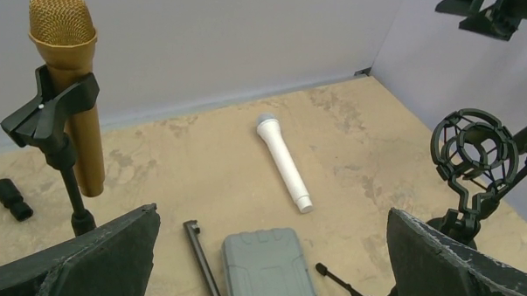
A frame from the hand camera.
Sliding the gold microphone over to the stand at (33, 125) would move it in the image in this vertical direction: down.
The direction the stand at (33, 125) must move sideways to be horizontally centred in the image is right.
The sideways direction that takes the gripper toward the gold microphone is left.
